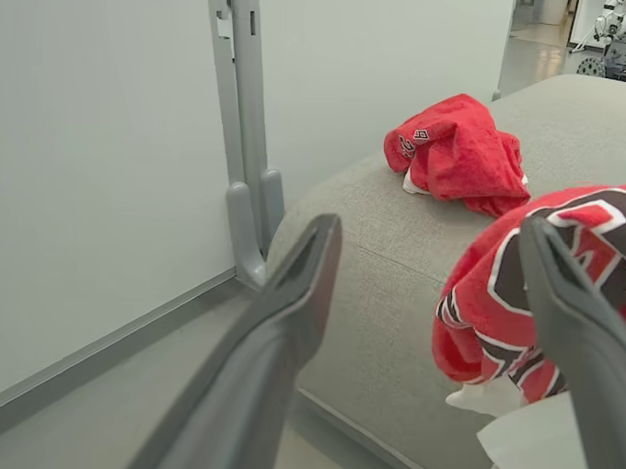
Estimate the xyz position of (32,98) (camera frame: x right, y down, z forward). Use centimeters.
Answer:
(-29.2, -14.5, 53.2)

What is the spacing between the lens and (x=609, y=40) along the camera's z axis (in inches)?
89.05

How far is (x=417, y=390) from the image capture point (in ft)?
1.368

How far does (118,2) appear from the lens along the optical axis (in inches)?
21.58

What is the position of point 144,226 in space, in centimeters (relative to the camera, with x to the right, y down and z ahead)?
(-22.8, -1.2, 68.8)

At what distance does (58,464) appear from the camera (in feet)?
2.079

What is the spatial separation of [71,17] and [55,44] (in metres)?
0.033

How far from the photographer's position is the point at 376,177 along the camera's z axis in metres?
0.528

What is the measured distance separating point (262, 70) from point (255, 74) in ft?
0.052

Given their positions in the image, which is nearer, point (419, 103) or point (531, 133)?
point (531, 133)

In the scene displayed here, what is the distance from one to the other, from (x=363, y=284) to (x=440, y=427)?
6.00 inches

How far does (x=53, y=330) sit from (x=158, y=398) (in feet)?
0.546

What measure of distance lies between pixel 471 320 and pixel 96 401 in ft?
2.256

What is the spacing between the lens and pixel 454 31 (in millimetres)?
1045

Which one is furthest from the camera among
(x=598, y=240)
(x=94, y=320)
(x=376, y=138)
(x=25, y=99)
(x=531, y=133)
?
(x=376, y=138)

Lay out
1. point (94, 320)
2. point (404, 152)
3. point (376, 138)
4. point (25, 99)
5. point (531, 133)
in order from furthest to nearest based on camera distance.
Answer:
point (376, 138)
point (94, 320)
point (531, 133)
point (25, 99)
point (404, 152)

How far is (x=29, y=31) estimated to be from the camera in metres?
0.504

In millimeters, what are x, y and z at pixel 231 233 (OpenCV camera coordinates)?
(-131, -3, 804)

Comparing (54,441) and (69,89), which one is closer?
(69,89)

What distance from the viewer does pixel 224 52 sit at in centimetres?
67.0

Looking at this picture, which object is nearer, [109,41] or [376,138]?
[109,41]

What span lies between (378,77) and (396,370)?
26.59 inches

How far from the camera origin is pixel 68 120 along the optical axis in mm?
565
